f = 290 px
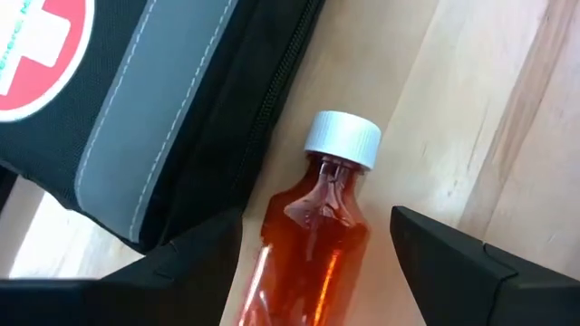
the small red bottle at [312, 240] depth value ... 4.5 inches
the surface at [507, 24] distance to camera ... 5.3 inches
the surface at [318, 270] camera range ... 4.5 inches
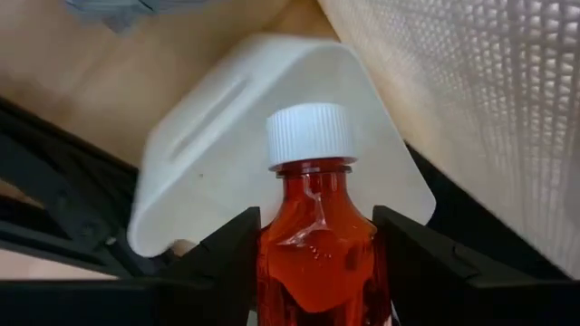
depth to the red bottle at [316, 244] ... 3.1 inches
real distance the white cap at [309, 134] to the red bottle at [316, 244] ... 1.2 inches
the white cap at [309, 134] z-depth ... 3.4 inches
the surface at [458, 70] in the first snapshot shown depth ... 5.3 inches
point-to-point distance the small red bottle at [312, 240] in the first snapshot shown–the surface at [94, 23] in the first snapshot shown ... 4.2 inches
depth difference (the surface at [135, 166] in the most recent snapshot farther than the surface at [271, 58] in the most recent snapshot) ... 2.7 inches
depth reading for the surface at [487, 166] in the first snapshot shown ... 5.1 inches
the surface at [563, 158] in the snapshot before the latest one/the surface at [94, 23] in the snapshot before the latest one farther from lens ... The surface at [563, 158] in the snapshot before the latest one
